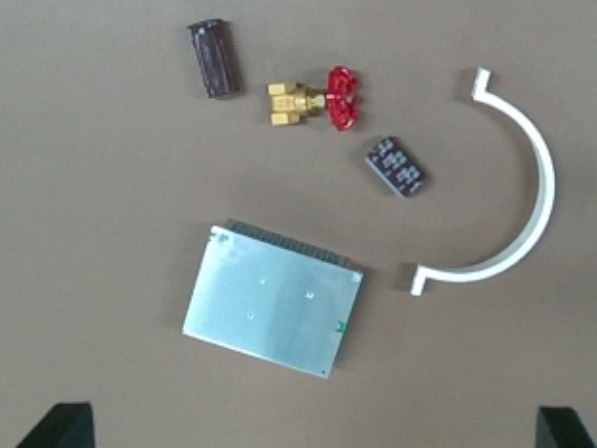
Q: Tell me how far into the scene the capacitor located at (213, 60) sits, measured from the camera. Roughly is fine.
A: ~61 cm
Q: Estimate how far from the lens point (255, 51) is. Roughly is fine.
A: ~63 cm
Q: distance from camera to point (464, 302)? Roughly is fine.
A: ~66 cm
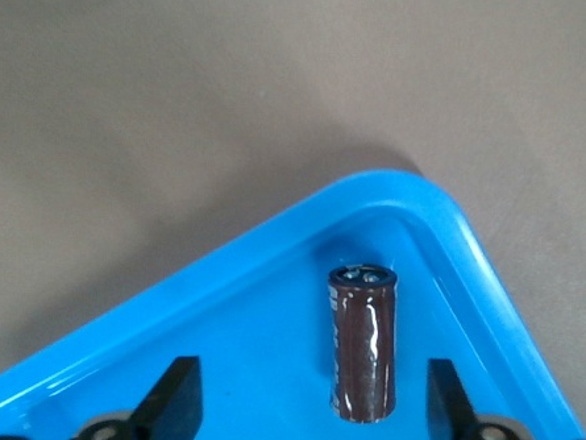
Q: Tell me how far into the scene the dark brown capacitor located at (364, 343) sits, measured from the camera. Roughly is fine.
A: ~21 cm
Q: Estimate how far from the lens point (452, 315) is. Roughly is fine.
A: ~23 cm
Q: distance from camera to point (196, 87)? Roughly is fine.
A: ~23 cm
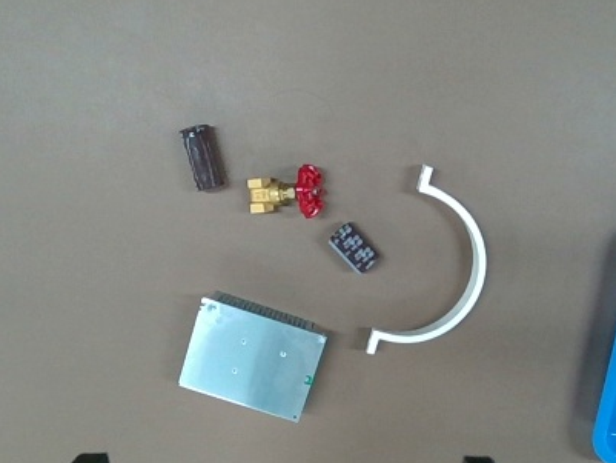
Q: Tell me how far into the scene the box located at (252, 365) sits, measured from the camera. Roughly is fine.
A: ~60 cm
Q: Estimate how far from the lens the capacitor located at (202, 157) is. Roughly is fine.
A: ~59 cm
Q: distance from camera to point (524, 345)? Roughly is fine.
A: ~62 cm
